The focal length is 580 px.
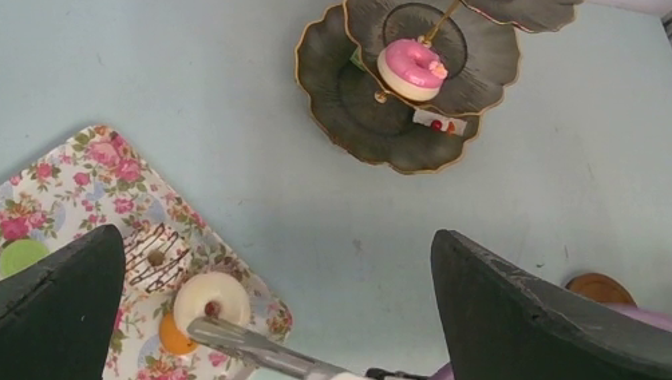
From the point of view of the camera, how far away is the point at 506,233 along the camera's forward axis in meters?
0.73

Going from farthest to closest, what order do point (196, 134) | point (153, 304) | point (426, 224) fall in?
point (426, 224) → point (196, 134) → point (153, 304)

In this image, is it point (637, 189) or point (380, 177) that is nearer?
point (380, 177)

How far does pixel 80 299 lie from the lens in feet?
0.38

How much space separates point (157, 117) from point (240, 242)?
168 mm

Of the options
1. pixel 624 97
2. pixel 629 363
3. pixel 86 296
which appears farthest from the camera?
pixel 624 97

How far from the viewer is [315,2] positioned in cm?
76.5

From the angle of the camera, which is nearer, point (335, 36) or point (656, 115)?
point (335, 36)

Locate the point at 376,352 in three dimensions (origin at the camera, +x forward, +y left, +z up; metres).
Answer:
(0.608, -0.040, -0.169)

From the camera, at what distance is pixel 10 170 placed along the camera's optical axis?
1.774 feet

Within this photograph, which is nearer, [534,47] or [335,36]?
[335,36]

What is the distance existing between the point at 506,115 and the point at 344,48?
0.25m

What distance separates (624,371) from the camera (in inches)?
2.71

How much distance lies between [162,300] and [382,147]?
30.5cm

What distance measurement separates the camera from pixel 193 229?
58.2cm

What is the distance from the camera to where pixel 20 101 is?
57.1cm

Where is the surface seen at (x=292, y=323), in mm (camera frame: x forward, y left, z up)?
(576, 45, -133)

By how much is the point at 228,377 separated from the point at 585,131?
23.92 inches

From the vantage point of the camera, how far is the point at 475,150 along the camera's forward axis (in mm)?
763

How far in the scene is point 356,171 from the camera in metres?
0.68

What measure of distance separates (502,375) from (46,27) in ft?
2.15

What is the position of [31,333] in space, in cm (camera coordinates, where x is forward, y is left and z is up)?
(9.3, 5.1, -2.4)

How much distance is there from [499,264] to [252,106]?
1.894ft
